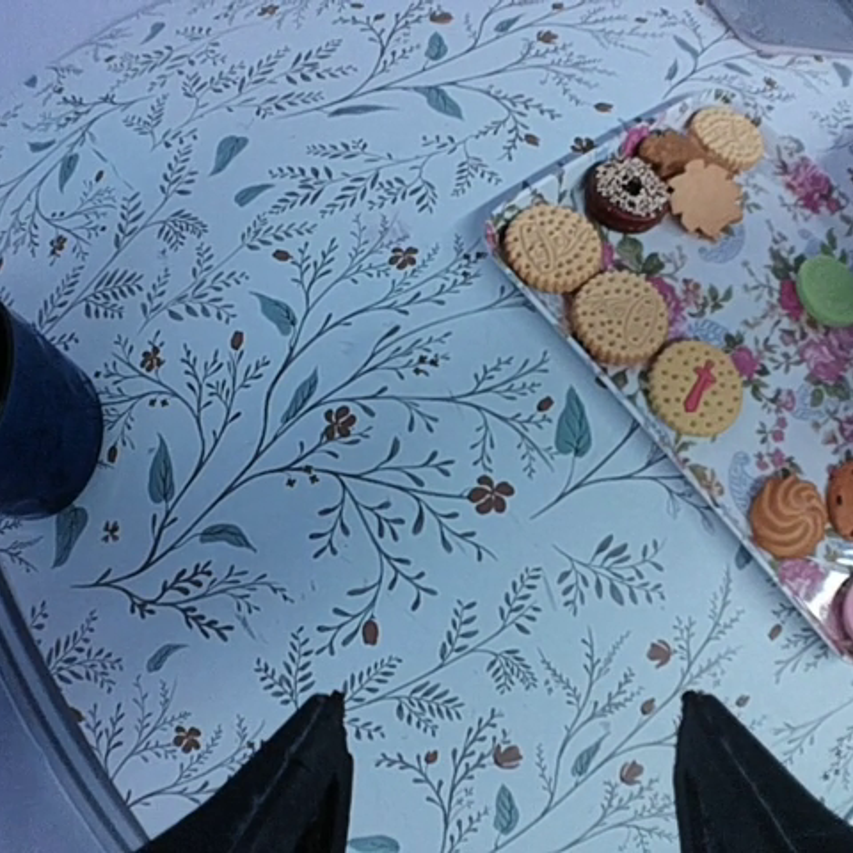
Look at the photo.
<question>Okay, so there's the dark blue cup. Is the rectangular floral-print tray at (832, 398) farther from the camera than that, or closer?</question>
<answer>farther</answer>
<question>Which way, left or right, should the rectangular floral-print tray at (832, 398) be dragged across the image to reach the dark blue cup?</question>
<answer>left</answer>
